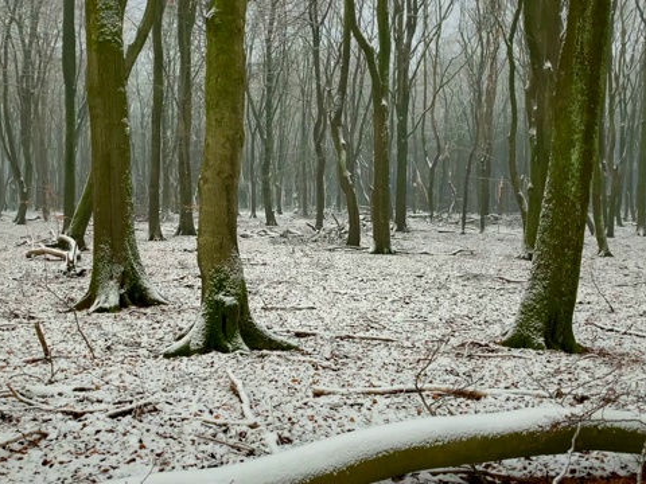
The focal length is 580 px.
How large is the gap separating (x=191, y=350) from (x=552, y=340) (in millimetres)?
3121

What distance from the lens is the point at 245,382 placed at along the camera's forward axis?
4089mm

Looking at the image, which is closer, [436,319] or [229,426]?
[229,426]

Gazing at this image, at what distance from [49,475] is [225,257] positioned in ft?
7.76

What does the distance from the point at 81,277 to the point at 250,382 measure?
5.86 meters

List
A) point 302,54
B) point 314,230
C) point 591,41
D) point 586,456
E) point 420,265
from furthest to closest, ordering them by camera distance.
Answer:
1. point 302,54
2. point 314,230
3. point 420,265
4. point 591,41
5. point 586,456

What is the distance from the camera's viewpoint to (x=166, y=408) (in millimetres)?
3622

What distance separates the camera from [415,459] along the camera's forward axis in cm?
274

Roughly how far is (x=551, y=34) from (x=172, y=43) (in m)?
25.7

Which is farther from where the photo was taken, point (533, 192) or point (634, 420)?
point (533, 192)

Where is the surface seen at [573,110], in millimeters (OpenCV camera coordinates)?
(2101, -1102, 5072)

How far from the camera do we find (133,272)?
6.71 m

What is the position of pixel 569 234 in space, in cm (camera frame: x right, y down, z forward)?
(210, -6, 514)

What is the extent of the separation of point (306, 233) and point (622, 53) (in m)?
13.0

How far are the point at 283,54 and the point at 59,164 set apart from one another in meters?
24.8

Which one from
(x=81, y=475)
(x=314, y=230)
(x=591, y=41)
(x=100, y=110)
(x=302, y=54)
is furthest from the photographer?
(x=302, y=54)

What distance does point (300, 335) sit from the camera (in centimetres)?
559

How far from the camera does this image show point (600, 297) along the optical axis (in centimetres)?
829

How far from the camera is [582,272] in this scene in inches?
428

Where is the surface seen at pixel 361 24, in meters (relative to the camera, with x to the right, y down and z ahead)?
(1.53, -8.78, 23.80)

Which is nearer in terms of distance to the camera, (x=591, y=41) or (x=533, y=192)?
(x=591, y=41)

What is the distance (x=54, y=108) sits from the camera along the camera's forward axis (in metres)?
37.8

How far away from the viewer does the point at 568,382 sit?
14.2ft
